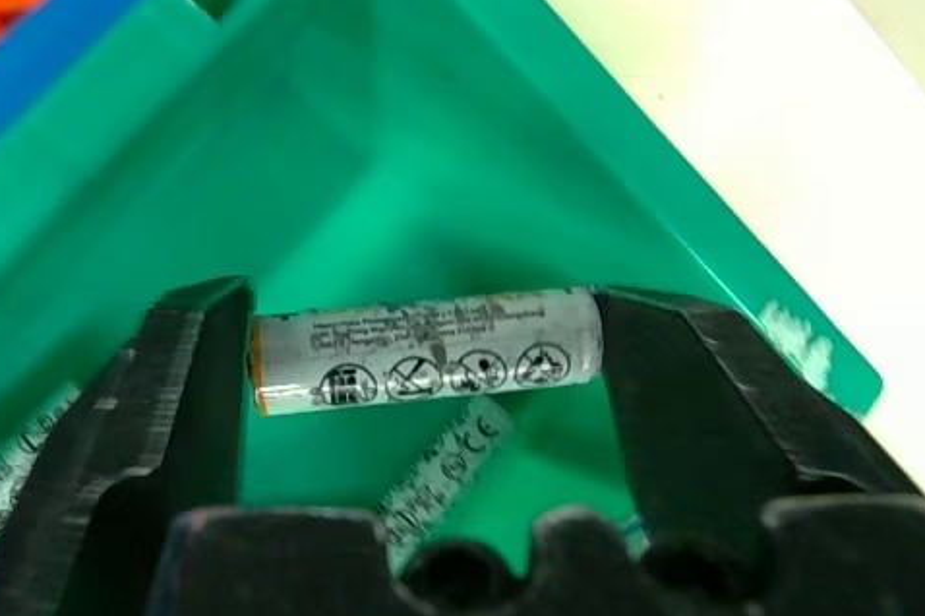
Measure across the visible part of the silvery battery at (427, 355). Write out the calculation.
Real size: about 1.4 cm
Endpoints: (422, 301), (431, 398)
Apparent size = sqrt((431 - 422)^2 + (398 - 301)^2) = 97 px
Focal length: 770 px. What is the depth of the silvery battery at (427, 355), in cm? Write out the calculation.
Distance from the camera = focal length * real size / apparent size = 770 * 1.4 / 97 = 11.1 cm
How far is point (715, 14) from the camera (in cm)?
20.3
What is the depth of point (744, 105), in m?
0.205
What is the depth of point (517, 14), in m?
0.107
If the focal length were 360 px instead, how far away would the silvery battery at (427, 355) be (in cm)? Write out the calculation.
Distance from the camera = focal length * real size / apparent size = 360 * 1.4 / 97 = 5.2 cm
